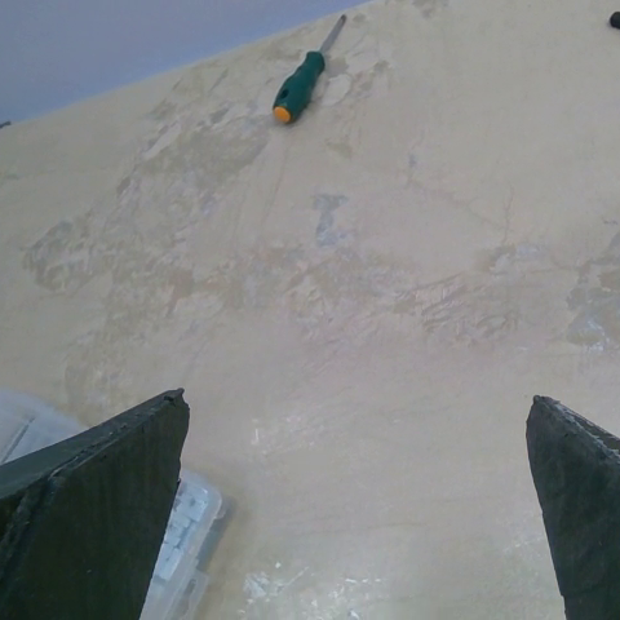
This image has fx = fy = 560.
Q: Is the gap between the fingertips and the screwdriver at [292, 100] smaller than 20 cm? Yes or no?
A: no
